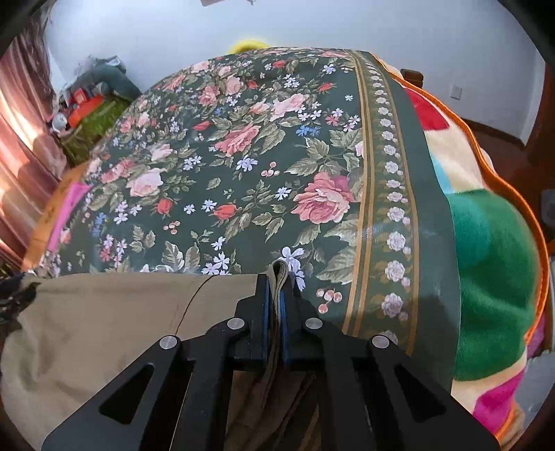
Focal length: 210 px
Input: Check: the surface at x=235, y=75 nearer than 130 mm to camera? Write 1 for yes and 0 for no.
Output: 0
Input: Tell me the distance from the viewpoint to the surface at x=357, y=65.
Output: 218 mm
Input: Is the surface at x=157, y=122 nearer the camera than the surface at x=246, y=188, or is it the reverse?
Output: the surface at x=246, y=188
